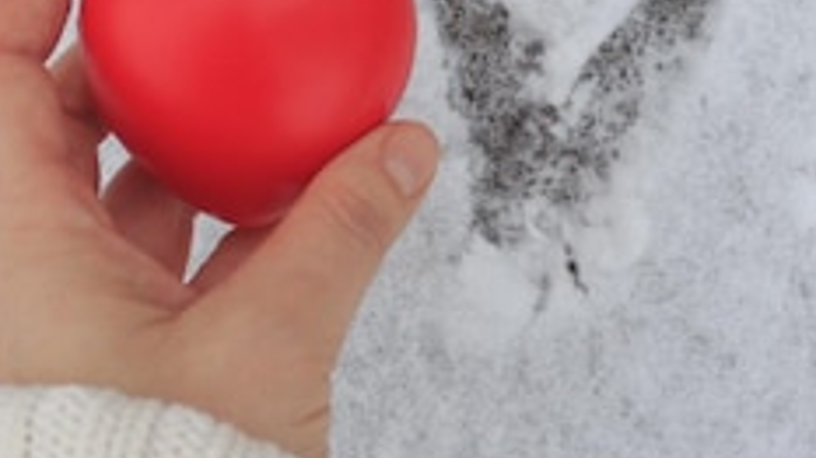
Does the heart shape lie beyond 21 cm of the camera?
Yes.
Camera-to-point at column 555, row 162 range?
Around 61.9 cm.
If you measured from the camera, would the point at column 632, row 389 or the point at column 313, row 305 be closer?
The point at column 313, row 305.
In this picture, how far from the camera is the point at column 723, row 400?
Around 61.7 cm.
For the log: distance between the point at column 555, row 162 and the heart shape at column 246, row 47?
Around 13.3 cm.
